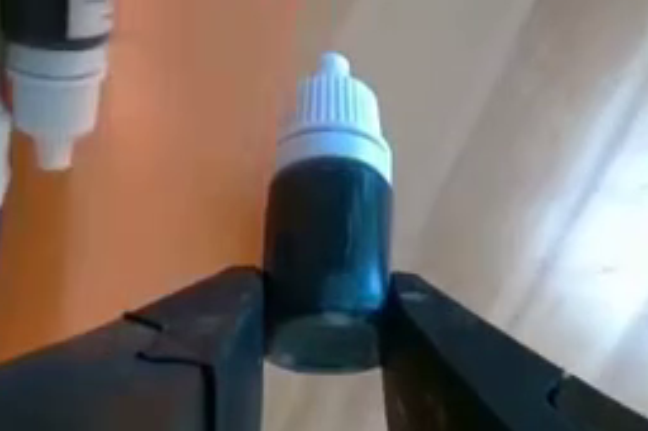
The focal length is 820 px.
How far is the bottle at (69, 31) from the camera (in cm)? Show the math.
True size ≈ 1.7 cm
Edge pixels: (3, 31), (110, 31)
Apparent size = 110 - 3 = 107 px
Distance from the camera = focal length × true size / apparent size = 820 × 1.7 / 107 = 13.0 cm
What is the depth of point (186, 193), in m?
0.17
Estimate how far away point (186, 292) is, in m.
0.10
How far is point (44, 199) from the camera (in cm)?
16.2
